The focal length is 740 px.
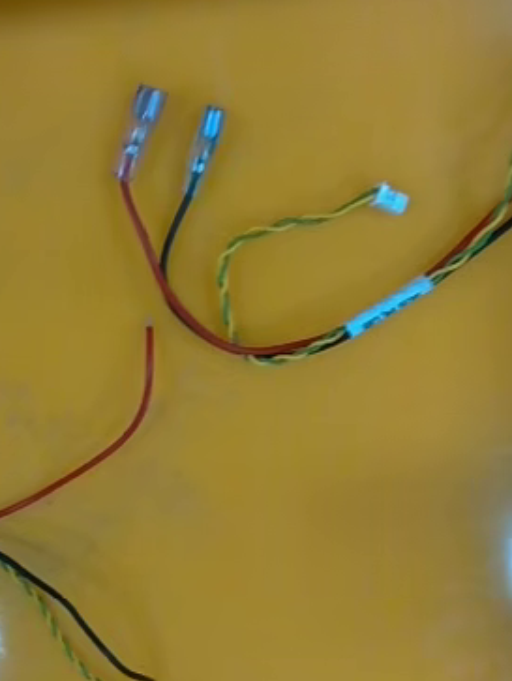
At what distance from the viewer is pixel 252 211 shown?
0.186 m

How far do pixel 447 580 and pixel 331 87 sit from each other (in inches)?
5.75

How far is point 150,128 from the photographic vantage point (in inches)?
6.90

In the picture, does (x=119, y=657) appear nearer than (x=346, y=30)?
No

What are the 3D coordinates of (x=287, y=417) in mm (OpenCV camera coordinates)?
(8, 21, 205)

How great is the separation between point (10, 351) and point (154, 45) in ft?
0.279

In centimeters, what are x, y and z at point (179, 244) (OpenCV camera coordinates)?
(-2.0, -2.4, 18.7)

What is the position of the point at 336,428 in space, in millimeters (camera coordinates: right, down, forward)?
(22, 24, 207)

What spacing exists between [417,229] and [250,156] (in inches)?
1.82

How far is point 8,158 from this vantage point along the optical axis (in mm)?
177

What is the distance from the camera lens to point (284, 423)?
0.674 ft

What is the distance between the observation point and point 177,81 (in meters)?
0.176

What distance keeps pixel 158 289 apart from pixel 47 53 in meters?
0.062

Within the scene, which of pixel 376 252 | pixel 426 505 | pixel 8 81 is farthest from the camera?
pixel 426 505

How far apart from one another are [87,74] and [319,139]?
0.189 feet

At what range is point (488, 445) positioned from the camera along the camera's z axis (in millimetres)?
213

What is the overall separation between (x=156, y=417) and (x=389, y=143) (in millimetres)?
93

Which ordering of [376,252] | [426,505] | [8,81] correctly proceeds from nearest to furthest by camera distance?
[8,81], [376,252], [426,505]

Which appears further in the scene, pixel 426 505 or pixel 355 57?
pixel 426 505

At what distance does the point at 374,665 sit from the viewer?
0.770 ft

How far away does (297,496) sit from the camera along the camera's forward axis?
0.213 meters

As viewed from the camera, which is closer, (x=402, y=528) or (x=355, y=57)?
(x=355, y=57)

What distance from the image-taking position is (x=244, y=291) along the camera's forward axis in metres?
0.193
